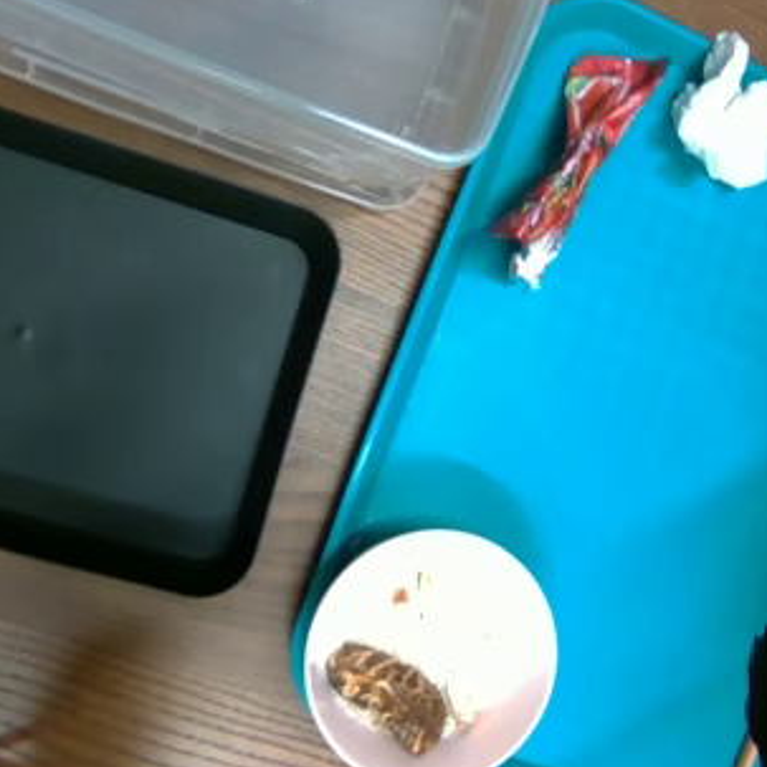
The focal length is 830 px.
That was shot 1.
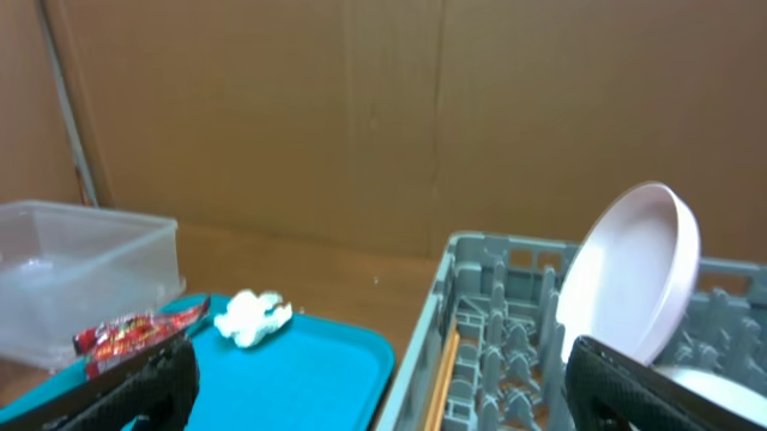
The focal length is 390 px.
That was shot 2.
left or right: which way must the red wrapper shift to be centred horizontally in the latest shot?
right

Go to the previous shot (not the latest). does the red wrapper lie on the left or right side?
right

